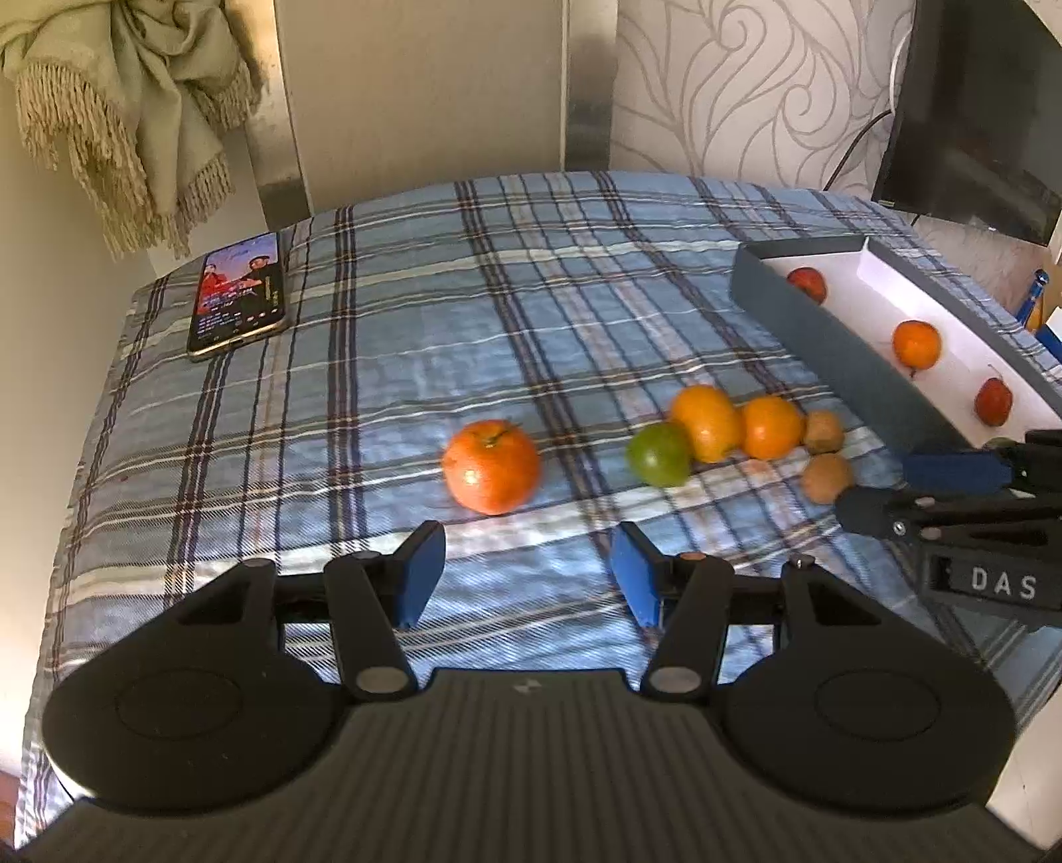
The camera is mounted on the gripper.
1. Give your best guess for how wide the lone tangerine seen at column 490, row 467 is. In centimeters, please. Leave out the unit.
3.9
2. how far between the lone tangerine seen at column 490, row 467 and the plaid-covered counter seen at column 397, row 372
In centimeters, please. Leave out the unit.
10.6
3. Pick the nearer of the lone tangerine seen at column 490, row 467 and the plaid-covered counter seen at column 397, row 372.
lone tangerine
